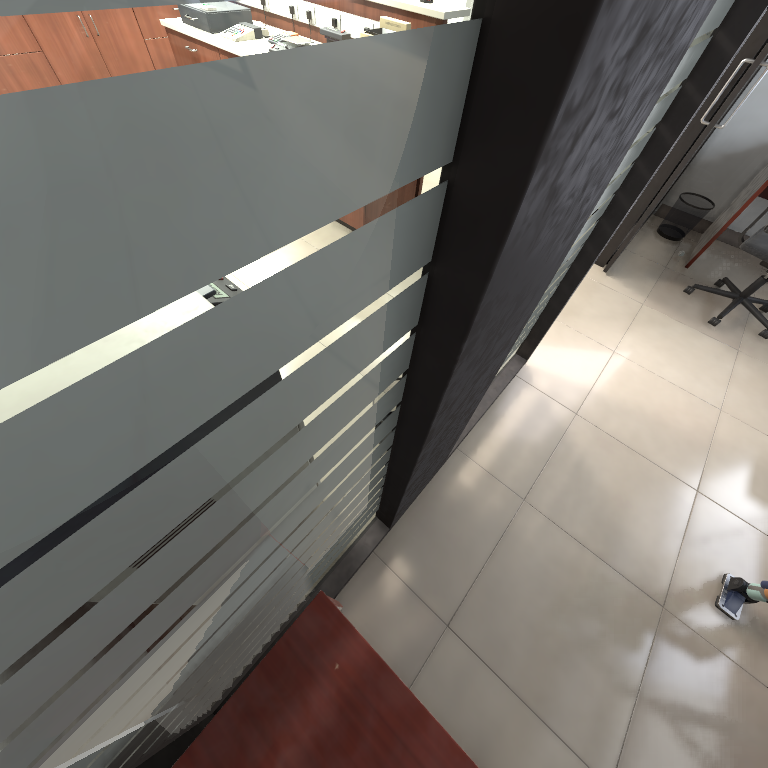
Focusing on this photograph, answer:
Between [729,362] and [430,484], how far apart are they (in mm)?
2094

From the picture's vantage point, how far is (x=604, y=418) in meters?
1.75

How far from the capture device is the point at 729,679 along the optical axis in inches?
45.77

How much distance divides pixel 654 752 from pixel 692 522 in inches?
34.03

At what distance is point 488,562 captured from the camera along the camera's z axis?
1.32 m

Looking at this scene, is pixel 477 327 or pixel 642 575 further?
pixel 642 575

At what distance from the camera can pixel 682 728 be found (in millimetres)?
1082

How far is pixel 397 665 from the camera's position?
1124 mm

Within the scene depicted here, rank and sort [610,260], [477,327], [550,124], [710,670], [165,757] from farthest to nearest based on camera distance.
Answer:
1. [610,260]
2. [710,670]
3. [165,757]
4. [477,327]
5. [550,124]

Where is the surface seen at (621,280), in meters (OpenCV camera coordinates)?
(1.764, -0.769, 2.451)

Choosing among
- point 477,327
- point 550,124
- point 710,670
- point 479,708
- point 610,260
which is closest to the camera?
point 550,124

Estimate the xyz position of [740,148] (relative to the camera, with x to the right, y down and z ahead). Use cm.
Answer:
(270.3, -178.6, 250.2)

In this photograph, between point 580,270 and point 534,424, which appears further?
point 534,424

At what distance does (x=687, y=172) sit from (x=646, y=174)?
262.1cm

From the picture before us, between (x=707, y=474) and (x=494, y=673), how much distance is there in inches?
55.04

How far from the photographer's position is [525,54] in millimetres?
207

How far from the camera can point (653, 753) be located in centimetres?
104.5

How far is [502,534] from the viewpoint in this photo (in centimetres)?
138.5

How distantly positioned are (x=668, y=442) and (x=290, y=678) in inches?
78.32

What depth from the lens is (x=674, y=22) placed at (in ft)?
0.96

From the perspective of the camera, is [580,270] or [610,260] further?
[610,260]

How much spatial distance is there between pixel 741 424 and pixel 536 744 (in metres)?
1.87

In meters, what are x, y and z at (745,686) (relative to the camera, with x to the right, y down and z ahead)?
(1.265, 1.058, 1.154)
